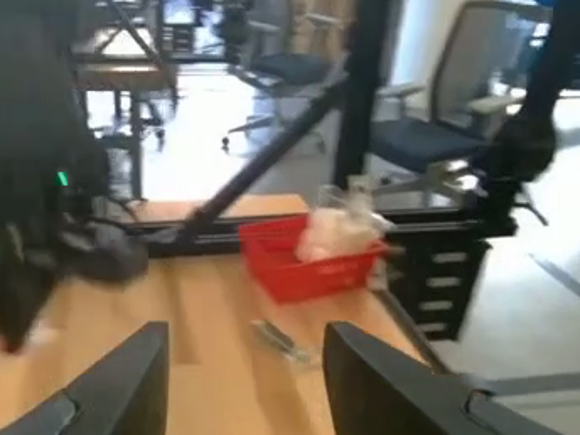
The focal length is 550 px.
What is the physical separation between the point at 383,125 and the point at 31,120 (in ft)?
9.135

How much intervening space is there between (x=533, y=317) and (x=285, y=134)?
185.8cm

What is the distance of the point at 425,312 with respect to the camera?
2.879ft

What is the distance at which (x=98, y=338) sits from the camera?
0.553 meters

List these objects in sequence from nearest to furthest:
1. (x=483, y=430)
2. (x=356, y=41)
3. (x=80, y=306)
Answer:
1. (x=483, y=430)
2. (x=80, y=306)
3. (x=356, y=41)

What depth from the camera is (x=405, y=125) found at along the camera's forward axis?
2.979 metres

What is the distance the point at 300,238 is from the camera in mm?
745

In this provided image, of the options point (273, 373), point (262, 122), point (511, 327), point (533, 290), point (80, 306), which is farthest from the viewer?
point (262, 122)

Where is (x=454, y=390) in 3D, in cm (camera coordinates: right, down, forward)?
(2.2, 2.4, 7.8)

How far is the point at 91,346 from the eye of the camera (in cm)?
54.0

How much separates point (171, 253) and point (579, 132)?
4.521 m

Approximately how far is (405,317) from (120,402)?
0.610m

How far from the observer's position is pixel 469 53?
288.7 cm

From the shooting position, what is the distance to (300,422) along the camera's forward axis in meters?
0.483

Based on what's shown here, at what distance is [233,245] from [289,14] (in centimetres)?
309.3

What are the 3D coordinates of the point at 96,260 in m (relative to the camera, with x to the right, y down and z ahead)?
(-0.125, 0.028, 0.340)

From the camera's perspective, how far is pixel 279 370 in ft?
1.782

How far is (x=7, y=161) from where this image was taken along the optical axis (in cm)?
27.2

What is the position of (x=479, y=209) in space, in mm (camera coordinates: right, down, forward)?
(275, -10, 857)

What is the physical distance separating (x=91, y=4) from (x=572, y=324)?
229.8 cm

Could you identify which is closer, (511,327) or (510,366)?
(510,366)

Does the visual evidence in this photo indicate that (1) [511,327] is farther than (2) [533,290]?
No

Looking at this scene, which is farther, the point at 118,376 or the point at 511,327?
the point at 511,327
